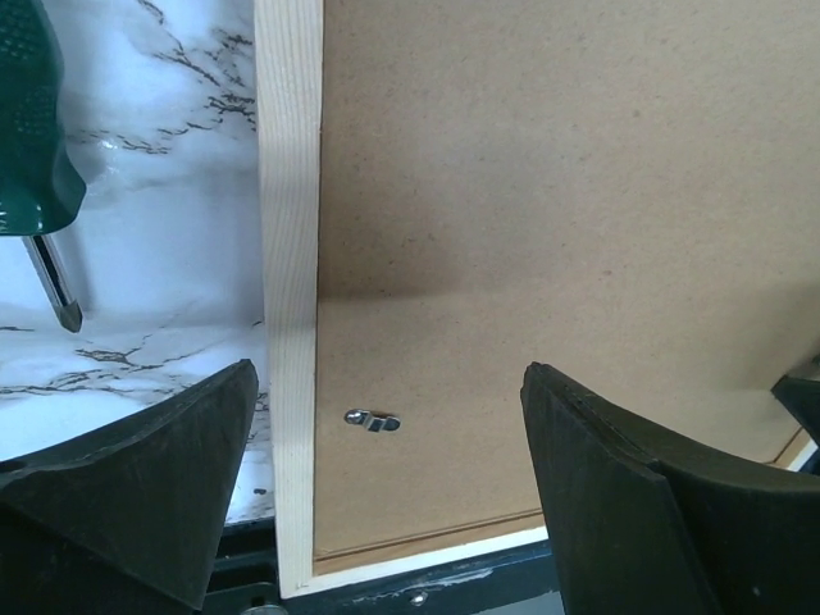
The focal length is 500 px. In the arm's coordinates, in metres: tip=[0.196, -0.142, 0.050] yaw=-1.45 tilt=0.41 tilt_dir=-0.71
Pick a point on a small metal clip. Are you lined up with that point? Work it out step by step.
Small metal clip: at (374, 422)
Going straight down, the gripper lands at: (365, 315)
Error right in the image ≈ 0.000 m
Error up in the image ≈ -0.050 m
Image right, in the arm's axes = (cos(yaw), sin(yaw)) = (cos(-1.45), sin(-1.45)) = (0.121, -0.993)
Image up, in the arm's axes = (-sin(yaw), cos(yaw)) = (0.993, 0.121)
Move = error right × image right + error up × image up = 0.000 × (0.121, -0.993) + (-0.050) × (0.993, 0.121) = (-0.050, -0.006) m
New position = tip + move = (0.196, -0.142) + (-0.050, -0.006) = (0.146, -0.148) m
Length of the move = √((-0.050)² + (-0.006)²) = 0.050 m
Lined up (within 0.02 m)? 0.050 ≥ 0.02, so no
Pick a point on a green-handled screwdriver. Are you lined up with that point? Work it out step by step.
Green-handled screwdriver: at (41, 186)
Going straight down, the gripper lands at: (365, 315)
Error right in the image ≈ -0.074 m
Error up in the image ≈ 0.061 m
Image right, in the arm's axes = (cos(yaw), sin(yaw)) = (cos(-1.45), sin(-1.45)) = (0.121, -0.993)
Image up, in the arm's axes = (-sin(yaw), cos(yaw)) = (0.993, 0.121)
Move = error right × image right + error up × image up = -0.074 × (0.121, -0.993) + 0.061 × (0.993, 0.121) = (0.052, 0.081) m
New position = tip + move = (0.196, -0.142) + (0.052, 0.081) = (0.248, -0.061) m
Length of the move = √(0.052² + 0.081²) = 0.096 m
Lined up (within 0.02 m)? 0.096 ≥ 0.02, so no
